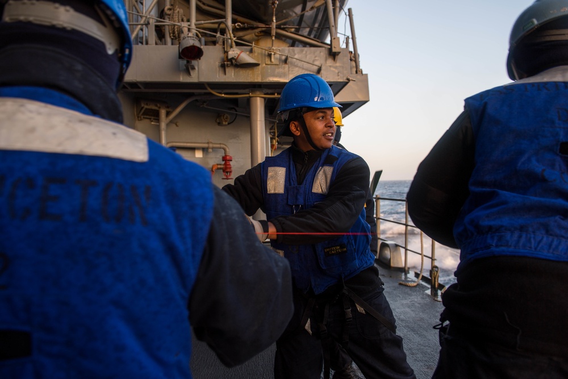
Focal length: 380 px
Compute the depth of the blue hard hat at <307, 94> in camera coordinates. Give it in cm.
199.7
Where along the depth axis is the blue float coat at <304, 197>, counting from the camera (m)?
1.807
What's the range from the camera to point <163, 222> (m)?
0.908
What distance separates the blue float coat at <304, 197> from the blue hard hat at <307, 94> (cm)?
57.0
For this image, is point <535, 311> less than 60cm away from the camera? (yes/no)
no
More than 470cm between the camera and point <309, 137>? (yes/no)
no
